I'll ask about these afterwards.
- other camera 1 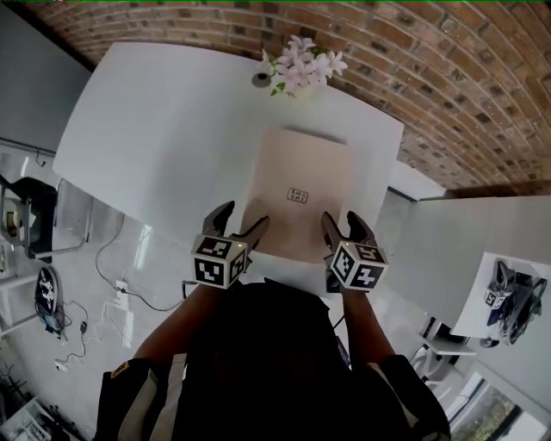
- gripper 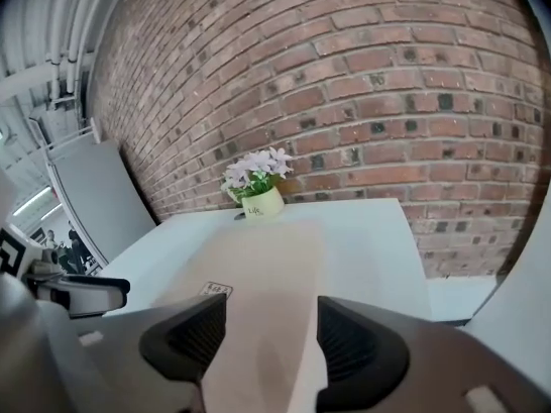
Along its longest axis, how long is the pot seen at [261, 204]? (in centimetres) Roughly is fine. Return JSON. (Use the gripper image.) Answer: {"answer_cm": 12}
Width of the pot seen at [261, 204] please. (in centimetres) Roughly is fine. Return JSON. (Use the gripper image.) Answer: {"answer_cm": 7}
